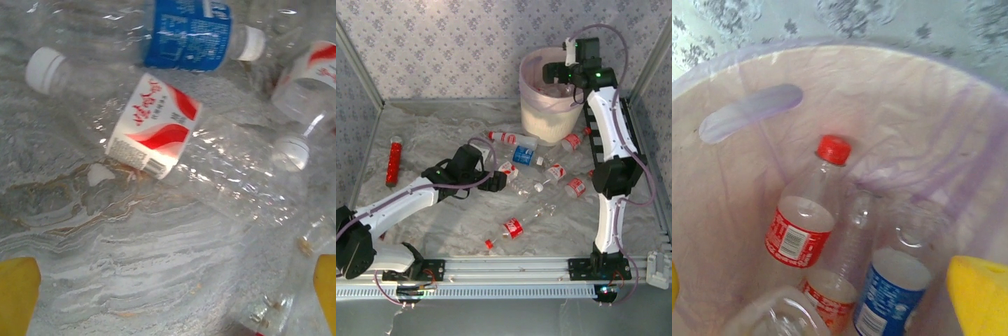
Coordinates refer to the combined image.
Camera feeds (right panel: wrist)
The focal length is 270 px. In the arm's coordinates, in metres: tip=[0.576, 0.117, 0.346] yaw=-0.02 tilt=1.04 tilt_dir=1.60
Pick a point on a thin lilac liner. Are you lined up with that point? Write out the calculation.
Thin lilac liner: pixel (746, 115)
Spot straight below the gripper: (832, 325)
Error right in the picture ≈ -0.056 m
Error up in the picture ≈ 0.136 m
Picture right, in the arm's axes = (cos(yaw), sin(yaw)) = (cos(-0.02), sin(-0.02)) = (1.000, -0.020)
Picture up, in the arm's axes = (-sin(yaw), cos(yaw)) = (0.020, 1.000)
Move = error right · picture right + error up · picture up = -0.056 · (1.000, -0.020) + 0.136 · (0.020, 1.000) = (-0.053, 0.137) m
Target = tip + move = (0.576, 0.117) + (-0.053, 0.137) = (0.523, 0.254) m
Distance to move = √((-0.053)² + 0.137²) = 0.147 m
Lined up (within 0.02 m)? 0.147 ≥ 0.02, so no
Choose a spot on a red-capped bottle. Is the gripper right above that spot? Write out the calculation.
Red-capped bottle: pixel (799, 231)
Spot straight below the gripper: (832, 325)
Error right in the picture ≈ -0.024 m
Error up in the picture ≈ 0.074 m
Picture right, in the arm's axes = (cos(yaw), sin(yaw)) = (cos(-0.02), sin(-0.02)) = (1.000, -0.020)
Picture up, in the arm's axes = (-sin(yaw), cos(yaw)) = (0.020, 1.000)
Move = error right · picture right + error up · picture up = -0.024 · (1.000, -0.020) + 0.074 · (0.020, 1.000) = (-0.023, 0.074) m
Target = tip + move = (0.576, 0.117) + (-0.023, 0.074) = (0.553, 0.191) m
Distance to move = √((-0.023)² + 0.074²) = 0.077 m
Lined up (within 0.02 m)? 0.077 ≥ 0.02, so no
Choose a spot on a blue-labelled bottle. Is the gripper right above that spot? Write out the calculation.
Blue-labelled bottle: pixel (889, 294)
Spot straight below the gripper: (832, 325)
Error right in the picture ≈ 0.054 m
Error up in the picture ≈ 0.018 m
Picture right, in the arm's axes = (cos(yaw), sin(yaw)) = (cos(-0.02), sin(-0.02)) = (1.000, -0.020)
Picture up, in the arm's axes = (-sin(yaw), cos(yaw)) = (0.020, 1.000)
Move = error right · picture right + error up · picture up = 0.054 · (1.000, -0.020) + 0.018 · (0.020, 1.000) = (0.054, 0.017) m
Target = tip + move = (0.576, 0.117) + (0.054, 0.017) = (0.630, 0.134) m
Distance to move = √(0.054² + 0.017²) = 0.057 m
Lined up (within 0.02 m)? 0.057 ≥ 0.02, so no
